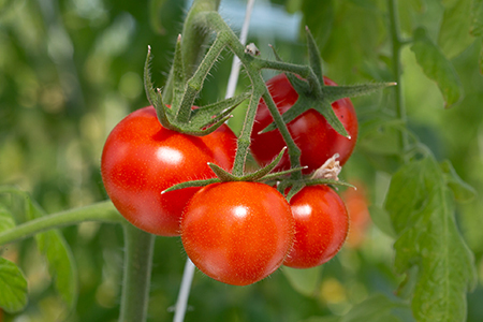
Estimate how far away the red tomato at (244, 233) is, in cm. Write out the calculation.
Edges: (180, 233), (294, 233)
Actual size: about 3.2 cm
Size in the image = 294 - 180 = 114 px
Focal length: about 1520 px
Depth = focal length * actual size / size in the image = 1520 * 3.2 / 114 = 42.7 cm
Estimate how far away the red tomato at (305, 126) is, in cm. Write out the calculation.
Edges: (253, 124), (358, 124)
Actual size: about 3.2 cm
Size in the image = 358 - 253 = 105 px
Depth = focal length * actual size / size in the image = 1520 * 3.2 / 105 = 46.3 cm
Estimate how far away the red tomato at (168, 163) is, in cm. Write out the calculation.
Edges: (100, 164), (233, 164)
Actual size: about 3.8 cm
Size in the image = 233 - 100 = 133 px
Depth = focal length * actual size / size in the image = 1520 * 3.8 / 133 = 43.4 cm
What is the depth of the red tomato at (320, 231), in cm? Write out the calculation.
Edges: (316, 185), (316, 266)
Actual size: about 2.4 cm
Size in the image = 266 - 185 = 81 px
Depth = focal length * actual size / size in the image = 1520 * 2.4 / 81 = 45.0 cm
